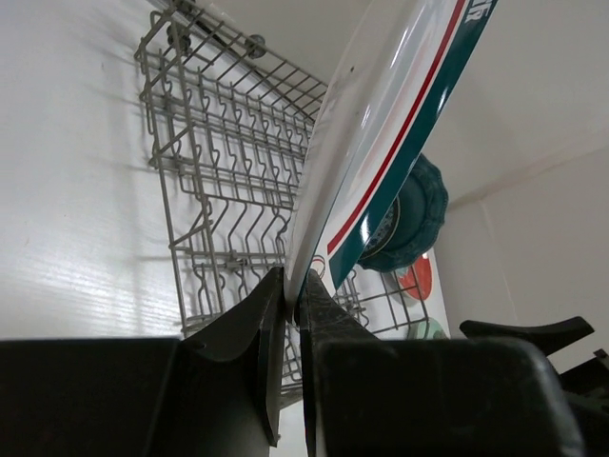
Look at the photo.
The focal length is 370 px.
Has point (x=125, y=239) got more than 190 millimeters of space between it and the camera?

Yes.

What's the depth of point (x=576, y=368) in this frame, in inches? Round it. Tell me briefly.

The camera sees point (x=576, y=368) at a depth of 14 inches.

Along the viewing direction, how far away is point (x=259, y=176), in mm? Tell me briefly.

The distance from the camera to point (x=259, y=176) is 541 millimeters.

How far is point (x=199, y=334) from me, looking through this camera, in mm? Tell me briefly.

Looking through the camera, point (x=199, y=334) is about 83 millimeters away.

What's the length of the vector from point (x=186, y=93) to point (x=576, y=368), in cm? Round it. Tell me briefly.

Point (x=186, y=93) and point (x=576, y=368) are 51 centimeters apart.

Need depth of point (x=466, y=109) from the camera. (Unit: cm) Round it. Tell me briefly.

From where the picture was taken, point (x=466, y=109) is about 74 centimeters away.

